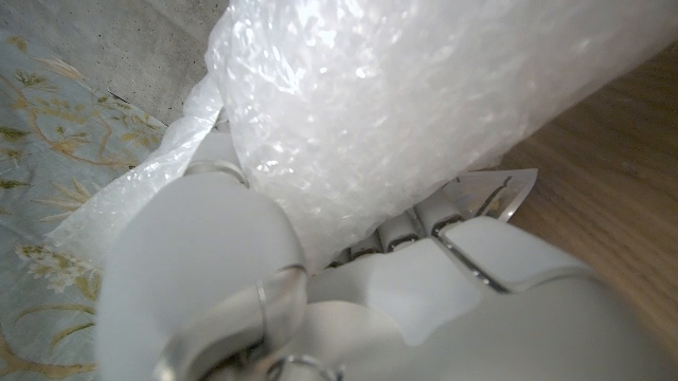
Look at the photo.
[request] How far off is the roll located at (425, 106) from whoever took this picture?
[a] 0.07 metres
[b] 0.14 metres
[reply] [a] 0.07 metres
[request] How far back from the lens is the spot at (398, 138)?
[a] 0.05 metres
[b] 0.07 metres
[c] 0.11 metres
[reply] [b] 0.07 metres
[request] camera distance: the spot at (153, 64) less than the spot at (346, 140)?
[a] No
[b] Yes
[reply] [a] No
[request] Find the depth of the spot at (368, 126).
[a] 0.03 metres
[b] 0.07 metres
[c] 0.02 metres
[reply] [b] 0.07 metres
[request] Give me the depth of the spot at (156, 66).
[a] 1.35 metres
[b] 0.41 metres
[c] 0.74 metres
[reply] [c] 0.74 metres
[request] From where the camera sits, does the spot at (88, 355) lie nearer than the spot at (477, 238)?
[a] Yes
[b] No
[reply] [b] No
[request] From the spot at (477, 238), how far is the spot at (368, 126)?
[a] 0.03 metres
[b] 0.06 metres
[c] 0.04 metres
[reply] [c] 0.04 metres
